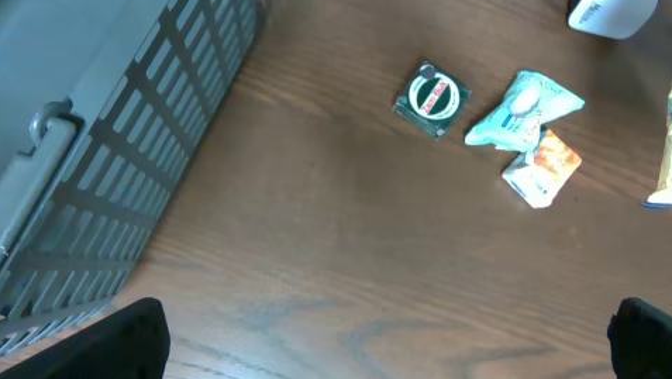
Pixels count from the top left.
How far from the camera would you say the spot at pixel (588, 217) is in centimetres?
=> 48.7cm
Determine the additional camera distance of the spot at pixel (426, 285) over the spot at pixel (28, 259). (Unit: centimetres)
=> 23.0cm
Tell me the distance between the camera and the spot at pixel (66, 34). (Unit: centimetres)
=> 48.3cm
What's the distance from my viewpoint to the spot at pixel (220, 285) in centimetres?
=> 46.0cm
How far off is the spot at pixel (297, 51) from whoever took this picture in centimetres?
=> 51.1cm
Let me know the depth of the spot at pixel (264, 195). (Unit: centimetres)
=> 48.0cm
